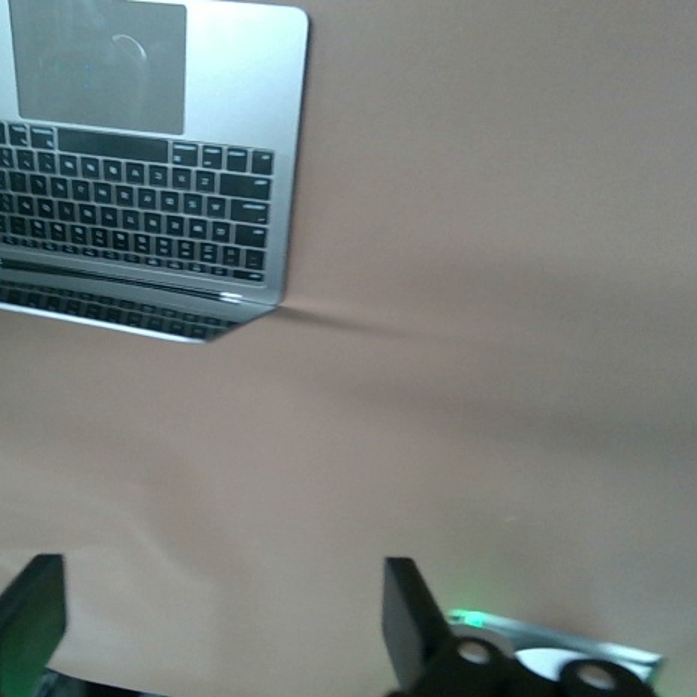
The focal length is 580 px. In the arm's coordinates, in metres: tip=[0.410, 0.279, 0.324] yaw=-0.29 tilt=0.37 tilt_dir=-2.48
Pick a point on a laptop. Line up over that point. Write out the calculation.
Laptop: pixel (113, 165)
Going straight down, the gripper lands at: (341, 272)
Error right in the image ≈ -0.180 m
Error up in the image ≈ 0.079 m
Image right, in the arm's axes = (cos(yaw), sin(yaw)) = (cos(-0.29), sin(-0.29)) = (0.958, -0.286)
Image up, in the arm's axes = (-sin(yaw), cos(yaw)) = (0.286, 0.958)
Move = error right · image right + error up · image up = -0.180 · (0.958, -0.286) + 0.079 · (0.286, 0.958) = (-0.150, 0.127) m
New position = tip + move = (0.410, 0.279) + (-0.150, 0.127) = (0.260, 0.406) m
Distance to move = √((-0.150)² + 0.127²) = 0.197 m
Lined up already (within 0.02 m)? 0.197 ≥ 0.02, so no
